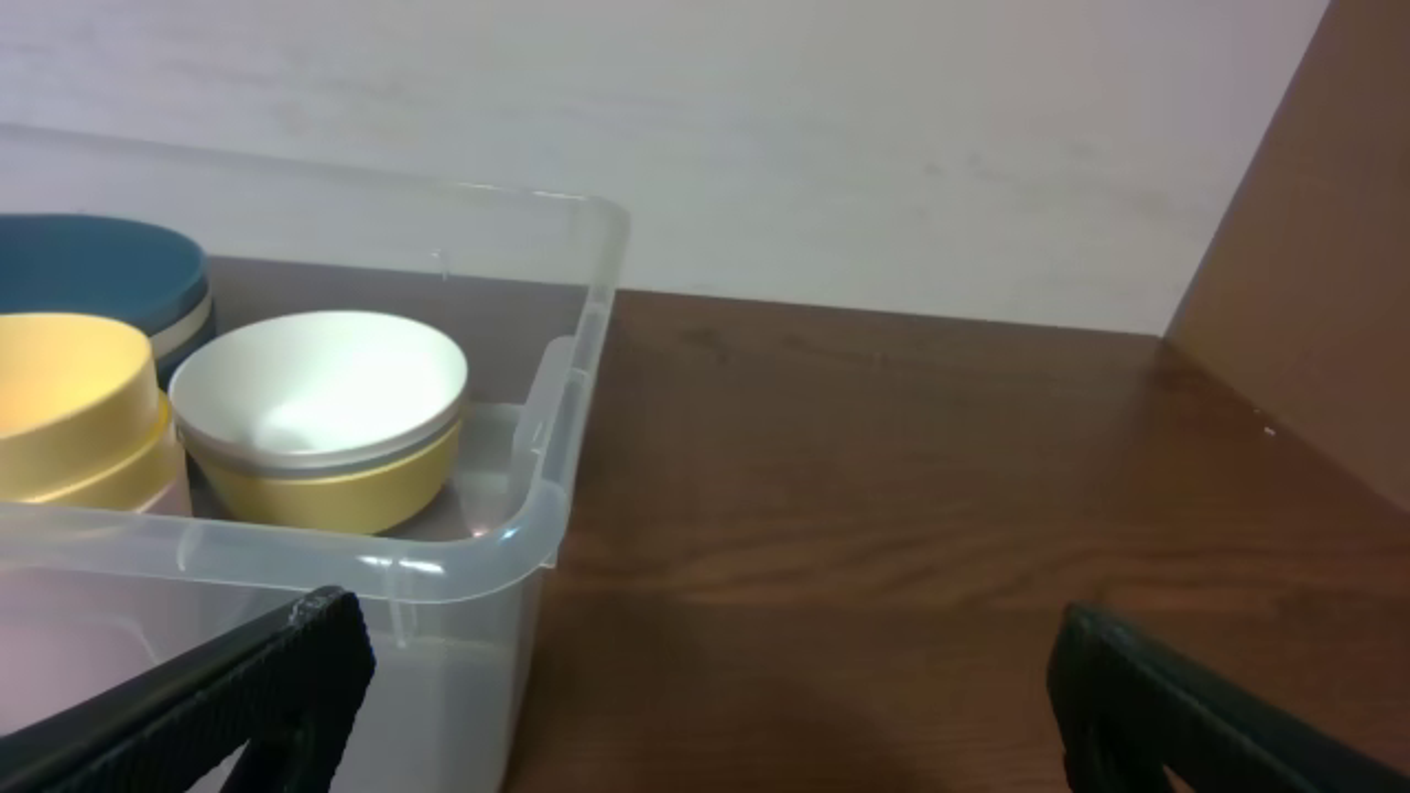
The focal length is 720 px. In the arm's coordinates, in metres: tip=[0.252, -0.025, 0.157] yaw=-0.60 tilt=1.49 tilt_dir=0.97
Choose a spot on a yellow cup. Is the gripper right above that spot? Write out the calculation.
Yellow cup: pixel (80, 393)
Going straight down, the gripper lands: below the picture
Error right in the picture ≈ -0.178 m
Error up in the picture ≈ 0.111 m
Picture right, in the arm's axes = (cos(yaw), sin(yaw)) = (cos(-0.60), sin(-0.60)) = (0.825, -0.565)
Picture up, in the arm's axes = (-sin(yaw), cos(yaw)) = (0.565, 0.825)
Move = error right × picture right + error up × picture up = -0.178 × (0.825, -0.565) + 0.111 × (0.565, 0.825) = (-0.084, 0.192) m
Goal = tip + move = (0.252, -0.025) + (-0.084, 0.192) = (0.168, 0.167) m
Distance to move = √((-0.084)² + 0.192²) = 0.210 m
Lined up (within 0.02 m)? 0.210 ≥ 0.02, so no
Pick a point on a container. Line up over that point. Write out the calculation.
Container: pixel (468, 256)
Going straight down, the gripper lands: below the picture
Error right in the picture ≈ -0.121 m
Error up in the picture ≈ 0.298 m
Picture right, in the arm's axes = (cos(yaw), sin(yaw)) = (cos(-0.60), sin(-0.60)) = (0.825, -0.565)
Picture up, in the arm's axes = (-sin(yaw), cos(yaw)) = (0.565, 0.825)
Move = error right × picture right + error up × picture up = -0.121 × (0.825, -0.565) + 0.298 × (0.565, 0.825) = (0.069, 0.314) m
Goal = tip + move = (0.252, -0.025) + (0.069, 0.314) = (0.321, 0.289) m
Distance to move = √(0.069² + 0.314²) = 0.321 m
Lined up to begin with (within 0.02 m)? 0.321 ≥ 0.02, so no
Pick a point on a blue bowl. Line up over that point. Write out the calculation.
Blue bowl: pixel (115, 267)
Going straight down, the gripper lands: below the picture
Error right in the picture ≈ -0.285 m
Error up in the picture ≈ 0.264 m
Picture right, in the arm's axes = (cos(yaw), sin(yaw)) = (cos(-0.60), sin(-0.60)) = (0.825, -0.565)
Picture up, in the arm's axes = (-sin(yaw), cos(yaw)) = (0.565, 0.825)
Move = error right × picture right + error up × picture up = -0.285 × (0.825, -0.565) + 0.264 × (0.565, 0.825) = (-0.086, 0.379) m
Goal = tip + move = (0.252, -0.025) + (-0.086, 0.379) = (0.166, 0.354) m
Distance to move = √((-0.086)² + 0.379²) = 0.389 m
Lined up to begin with (within 0.02 m)? 0.389 ≥ 0.02, so no
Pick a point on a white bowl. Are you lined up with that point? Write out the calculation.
White bowl: pixel (320, 388)
Going straight down, the gripper lands: below the picture
Error right in the picture ≈ -0.183 m
Error up in the picture ≈ 0.242 m
Picture right, in the arm's axes = (cos(yaw), sin(yaw)) = (cos(-0.60), sin(-0.60)) = (0.825, -0.565)
Picture up, in the arm's axes = (-sin(yaw), cos(yaw)) = (0.565, 0.825)
Move = error right × picture right + error up × picture up = -0.183 × (0.825, -0.565) + 0.242 × (0.565, 0.825) = (-0.014, 0.303) m
Goal = tip + move = (0.252, -0.025) + (-0.014, 0.303) = (0.238, 0.278) m
Distance to move = √((-0.014)² + 0.303²) = 0.303 m
Lined up (within 0.02 m)? 0.303 ≥ 0.02, so no
